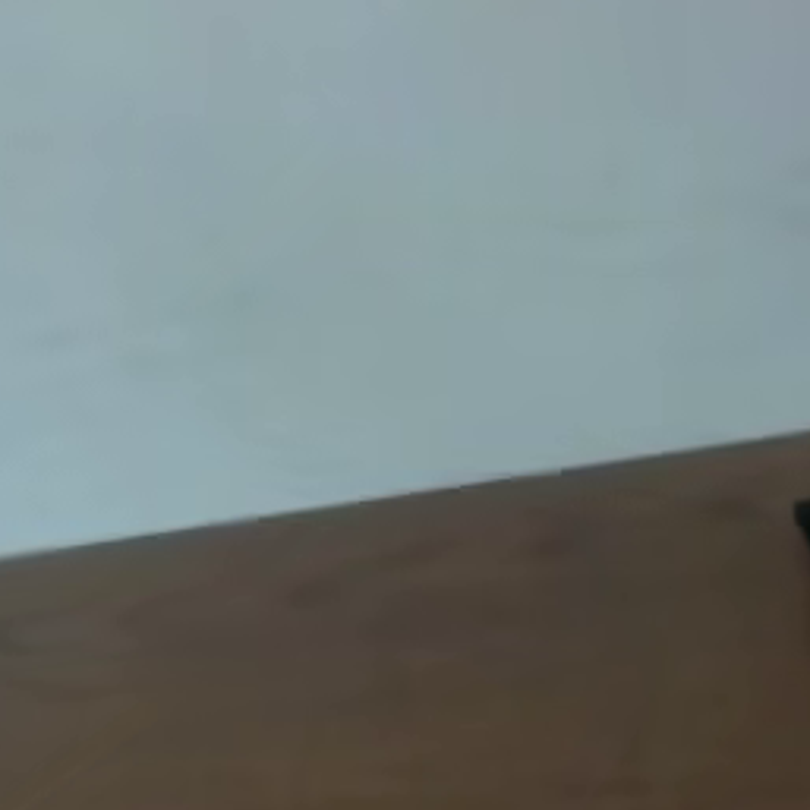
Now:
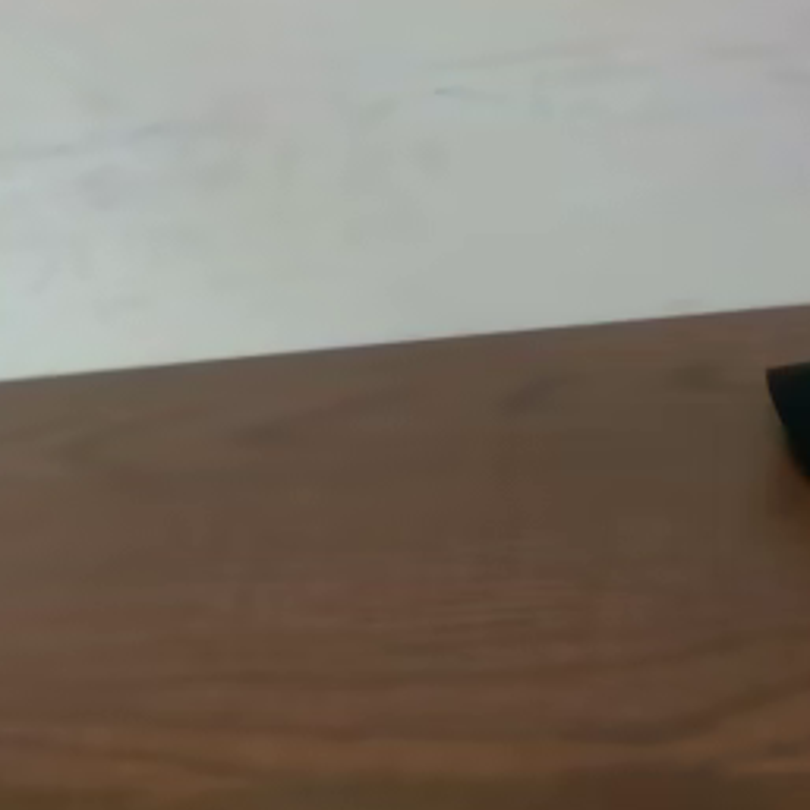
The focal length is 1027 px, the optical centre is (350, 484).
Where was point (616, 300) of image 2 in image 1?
[644, 438]
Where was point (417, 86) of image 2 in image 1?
[436, 254]
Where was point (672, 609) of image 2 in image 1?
[724, 753]
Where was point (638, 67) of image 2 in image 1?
[643, 222]
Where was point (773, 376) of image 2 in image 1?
[800, 510]
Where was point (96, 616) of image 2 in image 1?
[157, 786]
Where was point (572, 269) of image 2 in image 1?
[598, 411]
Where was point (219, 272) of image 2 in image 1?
[259, 436]
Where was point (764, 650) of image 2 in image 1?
out of view
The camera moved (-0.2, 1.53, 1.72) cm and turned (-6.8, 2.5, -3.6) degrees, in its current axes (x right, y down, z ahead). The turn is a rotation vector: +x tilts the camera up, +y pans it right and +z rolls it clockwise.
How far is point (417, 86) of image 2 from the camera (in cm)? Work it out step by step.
Same point in image 1: (436, 254)
Lens distortion: small
Corrected for the turn = (436, 254) rotated by (6.8, -2.5, 3.6) degrees = (412, 128)
Parallax in y = 128 - 86 = 42 px
Pixels from centre = 128 - 484 = -356 px
Depth = (focal length × move down - pixels from centre × move ahead) / parallax = (1027 × 1.53 - (-356) × 1.72) / 42 = (1571.31 - (-612.32)) / 42 = 2183.63 / 42 = 52.0 cm
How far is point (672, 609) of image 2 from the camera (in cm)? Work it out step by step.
Same point in image 1: (724, 753)
Lens distortion: small
Corrected for the turn = (724, 753) rotated by (6.8, -2.5, 3.6) degrees = (652, 644)
Parallax in y = 644 - 609 = 35 px
Pixels from centre = 644 - 484 = 160 px
Depth = (focal length × move down - pixels from centre × move ahead) / parallax = (1027 × 1.53 - 160 × 1.72) / 35 = (1571.31 - 275.2) / 35 = 1296.11 / 35 = 37.0 cm
